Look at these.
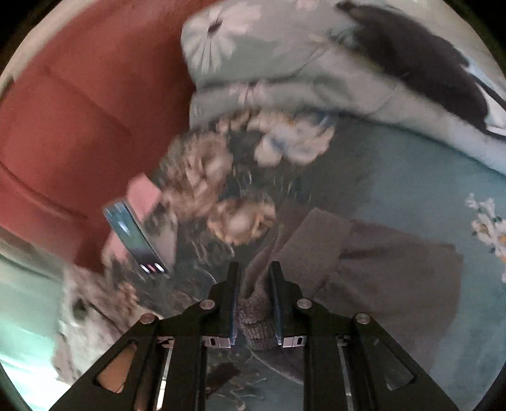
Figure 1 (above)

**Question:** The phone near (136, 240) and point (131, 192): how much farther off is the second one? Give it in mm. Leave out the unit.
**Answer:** 156

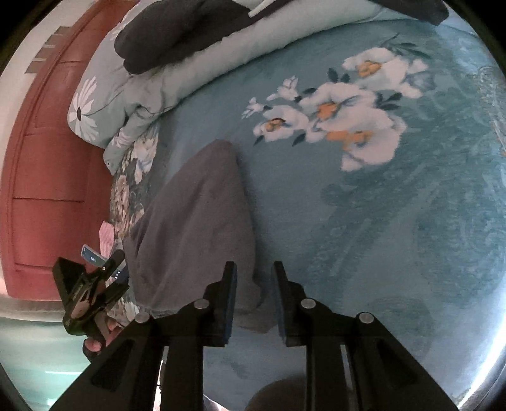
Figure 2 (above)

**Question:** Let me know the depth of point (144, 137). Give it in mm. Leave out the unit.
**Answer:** 453

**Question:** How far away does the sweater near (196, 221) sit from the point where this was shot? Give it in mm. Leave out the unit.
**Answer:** 195

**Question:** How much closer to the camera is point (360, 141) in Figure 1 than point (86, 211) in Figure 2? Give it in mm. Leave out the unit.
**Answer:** 284

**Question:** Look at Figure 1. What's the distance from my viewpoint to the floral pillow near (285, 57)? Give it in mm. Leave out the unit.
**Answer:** 276

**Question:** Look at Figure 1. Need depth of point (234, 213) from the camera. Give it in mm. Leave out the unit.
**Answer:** 338

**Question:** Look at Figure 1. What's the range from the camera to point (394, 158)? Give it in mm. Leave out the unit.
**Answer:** 238

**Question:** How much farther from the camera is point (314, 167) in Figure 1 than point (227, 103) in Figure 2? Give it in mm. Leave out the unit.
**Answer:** 46

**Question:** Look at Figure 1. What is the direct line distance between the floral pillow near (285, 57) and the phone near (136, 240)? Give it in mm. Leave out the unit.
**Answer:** 435

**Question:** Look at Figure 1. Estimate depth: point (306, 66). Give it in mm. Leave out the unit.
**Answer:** 272

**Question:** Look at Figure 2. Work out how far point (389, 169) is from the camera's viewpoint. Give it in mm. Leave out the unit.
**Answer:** 133

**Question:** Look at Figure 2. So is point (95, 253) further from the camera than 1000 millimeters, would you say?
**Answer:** nope

